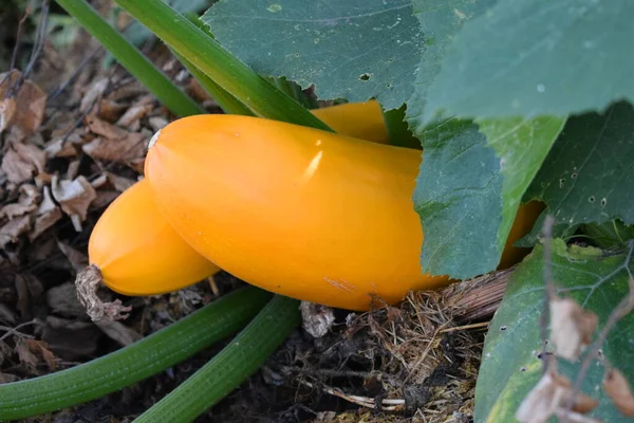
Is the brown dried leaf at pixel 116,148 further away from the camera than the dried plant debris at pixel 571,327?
Yes.
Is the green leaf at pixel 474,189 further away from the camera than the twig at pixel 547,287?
Yes.
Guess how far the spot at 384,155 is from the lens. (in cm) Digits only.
94
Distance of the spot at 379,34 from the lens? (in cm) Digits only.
93
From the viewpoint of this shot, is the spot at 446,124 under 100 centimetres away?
Yes.
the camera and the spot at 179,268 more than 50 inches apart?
No.
